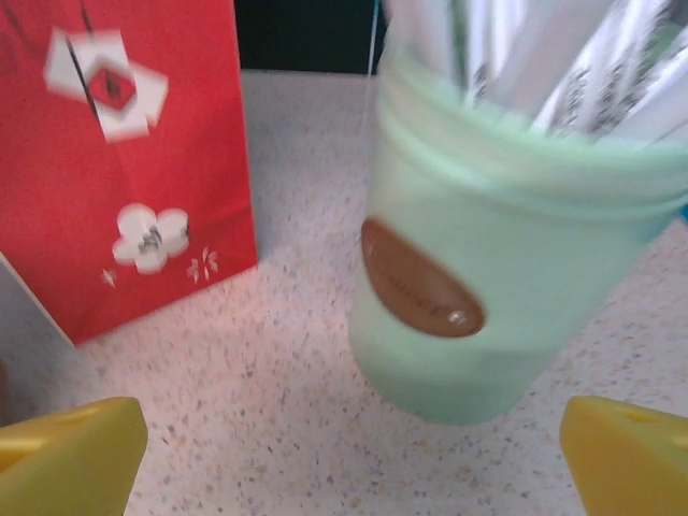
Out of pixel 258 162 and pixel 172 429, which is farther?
pixel 258 162

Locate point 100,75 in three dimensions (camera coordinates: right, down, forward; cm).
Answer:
(-8.7, -6.6, 14.8)

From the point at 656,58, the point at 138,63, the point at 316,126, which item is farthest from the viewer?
the point at 316,126

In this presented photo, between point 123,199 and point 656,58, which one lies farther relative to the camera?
point 123,199

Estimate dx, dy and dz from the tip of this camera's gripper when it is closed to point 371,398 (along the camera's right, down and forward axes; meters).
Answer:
(0.012, 0.034, 0.119)

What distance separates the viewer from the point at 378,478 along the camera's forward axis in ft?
0.61

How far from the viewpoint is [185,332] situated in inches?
9.05

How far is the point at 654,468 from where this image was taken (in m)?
0.07

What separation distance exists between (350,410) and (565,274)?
0.13m

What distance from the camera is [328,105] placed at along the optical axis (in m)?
0.40

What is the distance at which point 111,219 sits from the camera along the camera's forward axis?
18.0 centimetres

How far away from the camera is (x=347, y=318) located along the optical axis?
24.3cm

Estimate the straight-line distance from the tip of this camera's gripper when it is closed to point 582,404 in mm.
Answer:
48

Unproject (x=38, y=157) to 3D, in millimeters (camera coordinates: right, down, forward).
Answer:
(-110, -38, 149)

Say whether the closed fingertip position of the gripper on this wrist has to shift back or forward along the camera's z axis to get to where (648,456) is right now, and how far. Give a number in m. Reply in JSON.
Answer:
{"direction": "back", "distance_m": 0.025}

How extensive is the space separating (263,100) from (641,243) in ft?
1.19

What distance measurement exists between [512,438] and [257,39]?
0.41 metres

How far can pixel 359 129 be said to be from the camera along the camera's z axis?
0.38 metres

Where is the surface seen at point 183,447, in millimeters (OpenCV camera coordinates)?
(-74, 84, 190)

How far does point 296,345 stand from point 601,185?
0.17 m

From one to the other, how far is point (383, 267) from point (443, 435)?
9.9 centimetres

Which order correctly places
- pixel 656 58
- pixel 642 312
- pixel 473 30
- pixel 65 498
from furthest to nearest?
1. pixel 642 312
2. pixel 656 58
3. pixel 473 30
4. pixel 65 498

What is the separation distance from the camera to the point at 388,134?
0.13 metres

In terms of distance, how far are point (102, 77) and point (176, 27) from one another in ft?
0.10

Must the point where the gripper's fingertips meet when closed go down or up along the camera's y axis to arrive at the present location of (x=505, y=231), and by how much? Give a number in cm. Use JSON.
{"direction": "up", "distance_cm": 4.3}

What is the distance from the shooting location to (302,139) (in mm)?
363

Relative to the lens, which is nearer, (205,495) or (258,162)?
(205,495)
